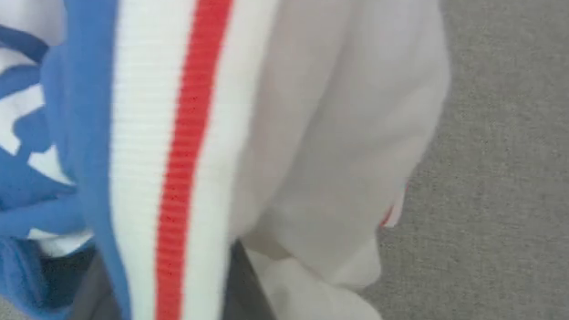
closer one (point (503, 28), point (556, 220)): point (556, 220)
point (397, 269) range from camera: 19.8 centimetres
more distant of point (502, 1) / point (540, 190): point (502, 1)
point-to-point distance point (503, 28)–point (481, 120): 6.8 centimetres
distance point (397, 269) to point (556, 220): 7.9 centimetres
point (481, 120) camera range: 23.9 centimetres
